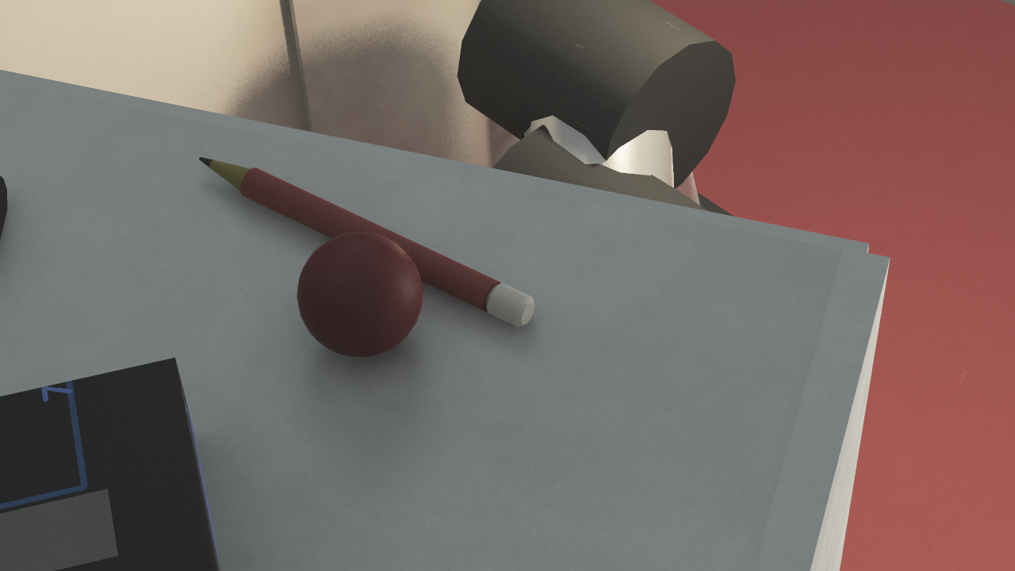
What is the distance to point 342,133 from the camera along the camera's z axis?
108.9 centimetres

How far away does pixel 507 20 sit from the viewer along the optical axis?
89.5 centimetres

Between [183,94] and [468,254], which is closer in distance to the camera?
[468,254]

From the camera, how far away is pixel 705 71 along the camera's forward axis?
0.890m

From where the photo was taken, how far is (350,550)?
40.1cm

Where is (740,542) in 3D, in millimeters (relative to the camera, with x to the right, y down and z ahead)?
(48, 52, 398)

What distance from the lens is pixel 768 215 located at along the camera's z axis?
1275 mm

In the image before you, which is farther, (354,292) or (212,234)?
(212,234)

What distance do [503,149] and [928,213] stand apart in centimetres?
30.7

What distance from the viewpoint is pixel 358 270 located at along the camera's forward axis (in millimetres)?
416

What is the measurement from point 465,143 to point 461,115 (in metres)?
0.022

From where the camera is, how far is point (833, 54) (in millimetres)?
1378

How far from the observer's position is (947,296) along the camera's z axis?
1.223 metres

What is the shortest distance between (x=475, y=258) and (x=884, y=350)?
2.562ft

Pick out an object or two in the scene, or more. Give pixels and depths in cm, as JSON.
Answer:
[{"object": "ball", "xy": [359, 294], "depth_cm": 41.5}]

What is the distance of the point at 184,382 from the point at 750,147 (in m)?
0.924

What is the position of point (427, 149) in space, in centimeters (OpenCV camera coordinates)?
(-4.6, -7.8, 112.2)

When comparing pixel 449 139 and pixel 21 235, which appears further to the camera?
pixel 449 139
